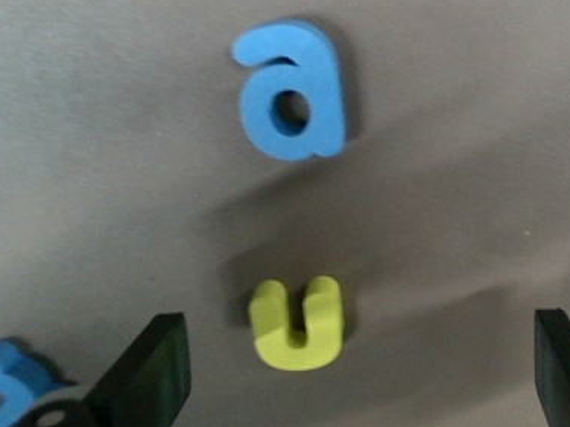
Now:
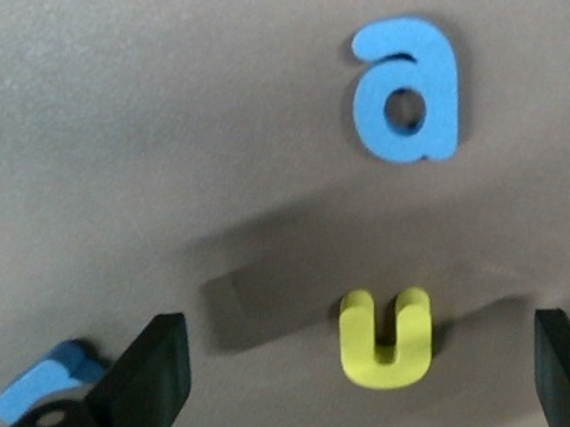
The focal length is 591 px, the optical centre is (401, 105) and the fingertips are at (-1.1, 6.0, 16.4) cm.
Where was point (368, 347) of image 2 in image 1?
[281, 332]
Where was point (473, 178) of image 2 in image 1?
[367, 171]
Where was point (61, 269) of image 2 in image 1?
out of view
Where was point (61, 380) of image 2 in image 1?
out of view
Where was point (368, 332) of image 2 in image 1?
[280, 318]
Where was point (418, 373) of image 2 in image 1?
[331, 354]
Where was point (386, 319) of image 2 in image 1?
[298, 305]
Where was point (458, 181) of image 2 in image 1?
[352, 175]
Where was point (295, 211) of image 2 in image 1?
[201, 209]
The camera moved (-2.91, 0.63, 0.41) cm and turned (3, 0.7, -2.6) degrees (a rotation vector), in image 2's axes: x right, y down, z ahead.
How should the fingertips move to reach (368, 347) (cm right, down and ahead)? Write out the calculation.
In image 1: (281, 332)
Lens distortion: small
Without the rotation = (281, 332) rotated by (-3, -0.7, 2.6) degrees = (260, 363)
Shift in x = 260 - 368 = -108 px
Pixels from centre = 260 - 401 = -141 px
Depth = (focal length * move right - pixels from centre * move ahead) / shift = (591 * (-2.91) - (-141) * 0.41) / (-108) = (-1719.81 - (-57.81)) / (-108) = -1662 / (-108) = 15.4 cm
Right of the camera = (x - centre x) * depth / focal length = (368 - 401) * 15.4 / 591 = -0.9 cm
Down from the camera = (y - centre y) * depth / focal length = (347 - 105) * 15.4 / 591 = 6.3 cm
From the fingertips = (right, down, depth) - fingertips = (-0.9, 6.3, 15.4) - (-1.1, 6.0, 16.4) = (0.2, 0.3, -1.0) cm
Between the fingers? yes
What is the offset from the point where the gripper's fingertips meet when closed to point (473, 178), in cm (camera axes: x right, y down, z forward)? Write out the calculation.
In image 1: (367, 171)
Lens distortion: small
Without the rotation = (367, 171) rotated by (-3, -0.7, 2.6) degrees = (356, 201)
Shift in x = 356 - 473 = -117 px
Pixels from centre = 356 - 401 = -45 px
Depth = (focal length * move right - pixels from centre * move ahead) / shift = (591 * (-2.91) - (-45) * 0.41) / (-117) = (-1719.81 - (-18.45)) / (-117) = -1701.36 / (-117) = 14.5 cm
Right of the camera = (x - centre x) * depth / focal length = (473 - 401) * 14.5 / 591 = 1.8 cm
Down from the camera = (y - centre y) * depth / focal length = (178 - 105) * 14.5 / 591 = 1.8 cm
From the fingertips = (right, down, depth) - fingertips = (1.8, 1.8, 14.5) - (-1.1, 6.0, 16.4) = (2.9, -4.2, -1.9) cm
Between the fingers? no
